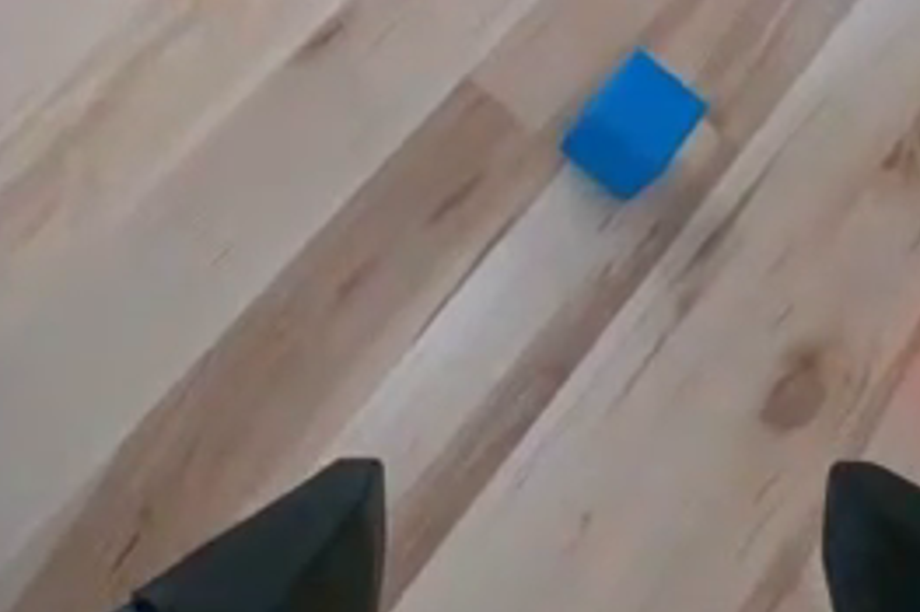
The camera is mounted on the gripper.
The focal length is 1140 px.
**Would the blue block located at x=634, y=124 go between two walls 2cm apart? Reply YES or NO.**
NO

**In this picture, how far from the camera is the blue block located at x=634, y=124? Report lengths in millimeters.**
The blue block located at x=634, y=124 sits about 354mm away.

